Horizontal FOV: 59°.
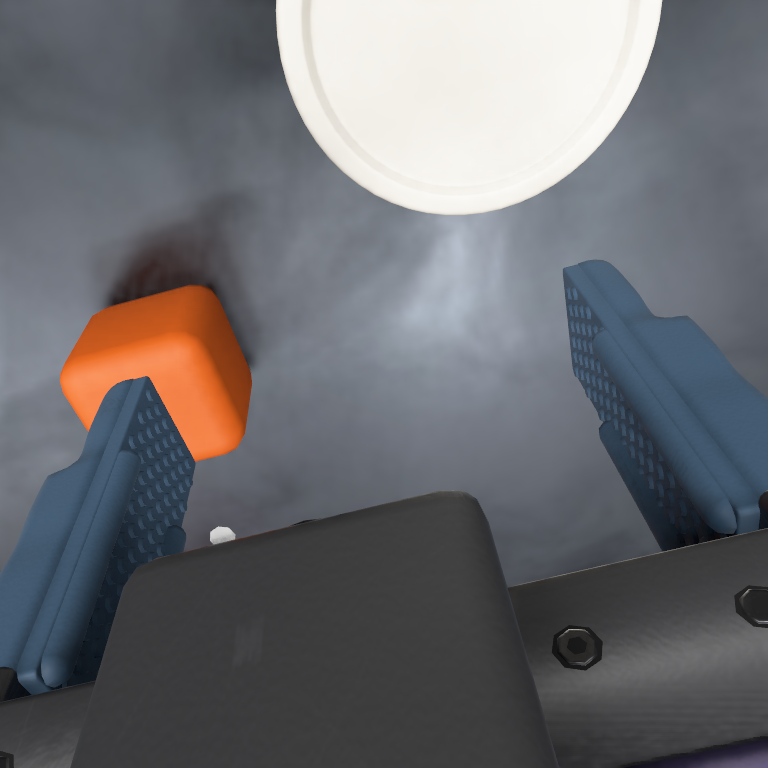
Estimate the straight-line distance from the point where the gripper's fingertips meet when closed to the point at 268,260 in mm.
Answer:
77

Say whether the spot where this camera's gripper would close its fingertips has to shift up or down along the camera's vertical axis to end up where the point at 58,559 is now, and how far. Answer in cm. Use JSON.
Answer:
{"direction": "down", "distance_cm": 3.1}

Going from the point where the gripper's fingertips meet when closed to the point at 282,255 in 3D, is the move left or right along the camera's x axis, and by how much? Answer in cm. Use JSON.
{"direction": "left", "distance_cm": 2.8}

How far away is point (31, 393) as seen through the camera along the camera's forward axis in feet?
0.778

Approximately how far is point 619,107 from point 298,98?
71 millimetres

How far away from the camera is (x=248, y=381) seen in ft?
0.738

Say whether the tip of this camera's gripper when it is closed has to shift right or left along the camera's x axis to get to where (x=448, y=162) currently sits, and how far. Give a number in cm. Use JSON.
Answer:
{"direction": "right", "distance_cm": 1.9}

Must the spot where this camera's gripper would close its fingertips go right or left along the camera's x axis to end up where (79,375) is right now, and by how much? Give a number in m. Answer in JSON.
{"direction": "left", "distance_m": 0.080}

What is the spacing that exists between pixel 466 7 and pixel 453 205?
41mm

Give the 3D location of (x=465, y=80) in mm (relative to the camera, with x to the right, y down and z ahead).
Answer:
(18, -66, 147)

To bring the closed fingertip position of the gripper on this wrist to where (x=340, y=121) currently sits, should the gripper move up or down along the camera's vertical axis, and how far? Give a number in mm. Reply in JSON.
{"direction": "up", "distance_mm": 55}

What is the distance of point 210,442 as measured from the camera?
0.658ft

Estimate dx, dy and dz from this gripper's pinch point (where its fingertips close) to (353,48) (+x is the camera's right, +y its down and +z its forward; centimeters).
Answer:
(-0.2, -6.7, -1.7)

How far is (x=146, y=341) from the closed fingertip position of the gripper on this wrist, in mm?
69

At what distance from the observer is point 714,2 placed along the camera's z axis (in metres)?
0.186

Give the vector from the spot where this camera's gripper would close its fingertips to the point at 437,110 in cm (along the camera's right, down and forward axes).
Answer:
(1.6, -5.8, -0.9)

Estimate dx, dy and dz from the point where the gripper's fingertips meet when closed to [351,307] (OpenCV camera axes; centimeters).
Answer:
(-0.7, -2.3, 7.1)

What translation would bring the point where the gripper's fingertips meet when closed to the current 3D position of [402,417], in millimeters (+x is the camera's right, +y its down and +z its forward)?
(11, 16, 98)

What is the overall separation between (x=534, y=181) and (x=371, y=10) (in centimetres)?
5.2

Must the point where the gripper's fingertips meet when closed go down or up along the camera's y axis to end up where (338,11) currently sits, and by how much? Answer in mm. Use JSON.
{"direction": "up", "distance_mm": 73}
